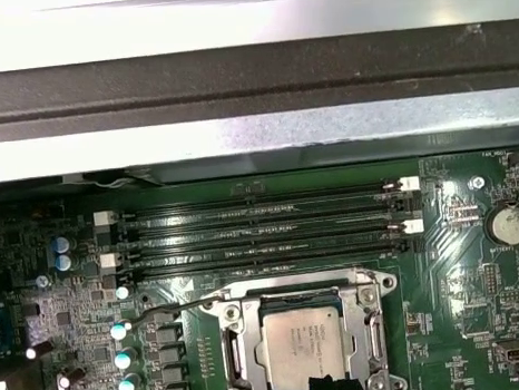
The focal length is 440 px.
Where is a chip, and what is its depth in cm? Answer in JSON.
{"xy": [303, 338], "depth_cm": 22.3}
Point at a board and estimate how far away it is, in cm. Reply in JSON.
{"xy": [471, 293], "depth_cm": 23.4}
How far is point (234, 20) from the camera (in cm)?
24.4
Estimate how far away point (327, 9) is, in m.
0.245
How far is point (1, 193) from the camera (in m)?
0.168
